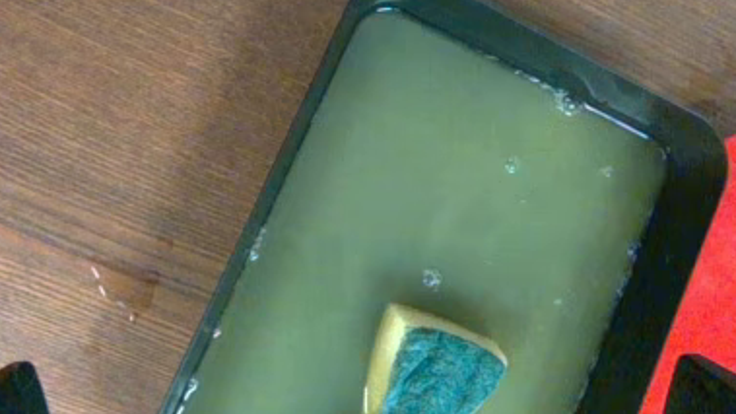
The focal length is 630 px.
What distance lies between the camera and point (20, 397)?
9.0 centimetres

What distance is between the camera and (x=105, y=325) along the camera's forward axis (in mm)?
282

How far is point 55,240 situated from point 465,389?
191 mm

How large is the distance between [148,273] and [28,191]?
0.209 feet

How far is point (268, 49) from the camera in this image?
0.964 ft

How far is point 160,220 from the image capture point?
28.6 centimetres

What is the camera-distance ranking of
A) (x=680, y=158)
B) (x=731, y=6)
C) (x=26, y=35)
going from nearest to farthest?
(x=26, y=35), (x=680, y=158), (x=731, y=6)

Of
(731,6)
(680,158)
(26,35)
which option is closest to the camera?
(26,35)

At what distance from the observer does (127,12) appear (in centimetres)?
28.3

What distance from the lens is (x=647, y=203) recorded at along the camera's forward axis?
323mm

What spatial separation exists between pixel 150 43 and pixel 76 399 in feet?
0.532

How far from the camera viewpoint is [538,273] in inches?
12.32

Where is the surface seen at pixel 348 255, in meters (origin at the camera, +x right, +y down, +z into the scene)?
(-0.009, 0.022, 0.297)

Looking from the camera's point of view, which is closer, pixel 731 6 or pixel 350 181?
pixel 350 181

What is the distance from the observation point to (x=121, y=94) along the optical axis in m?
0.283

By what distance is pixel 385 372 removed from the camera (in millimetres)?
282

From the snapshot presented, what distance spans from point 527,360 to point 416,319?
67mm

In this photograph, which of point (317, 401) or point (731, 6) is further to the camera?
point (731, 6)

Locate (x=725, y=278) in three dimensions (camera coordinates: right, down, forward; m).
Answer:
(0.187, 0.037, 0.332)

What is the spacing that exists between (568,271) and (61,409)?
0.798ft

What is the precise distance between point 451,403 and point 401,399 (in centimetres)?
2.2

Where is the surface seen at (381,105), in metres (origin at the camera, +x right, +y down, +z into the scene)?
(0.006, -0.048, 0.299)

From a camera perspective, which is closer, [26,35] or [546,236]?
[26,35]
